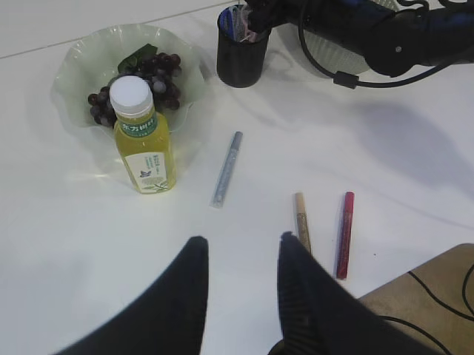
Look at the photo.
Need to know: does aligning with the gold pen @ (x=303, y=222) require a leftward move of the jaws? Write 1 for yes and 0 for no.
0
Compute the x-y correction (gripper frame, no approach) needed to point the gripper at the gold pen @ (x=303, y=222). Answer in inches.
right: 3.5, down: 7.5
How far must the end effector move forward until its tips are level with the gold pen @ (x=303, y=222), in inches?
13.9
